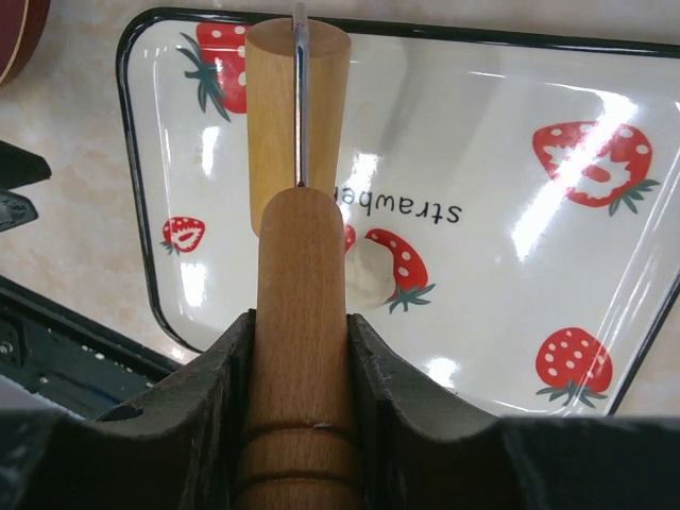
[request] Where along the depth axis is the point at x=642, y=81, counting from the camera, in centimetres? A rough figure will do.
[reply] Looks like 24cm.
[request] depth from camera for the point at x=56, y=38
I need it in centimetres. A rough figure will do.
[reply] 31cm.
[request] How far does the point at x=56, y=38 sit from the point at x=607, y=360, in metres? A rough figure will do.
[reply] Estimated: 0.44m.
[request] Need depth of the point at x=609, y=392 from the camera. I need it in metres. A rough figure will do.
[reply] Its depth is about 0.32m.
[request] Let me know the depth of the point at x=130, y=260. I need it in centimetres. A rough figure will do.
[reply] The point at x=130, y=260 sits about 39cm away.
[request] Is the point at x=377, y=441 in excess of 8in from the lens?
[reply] no
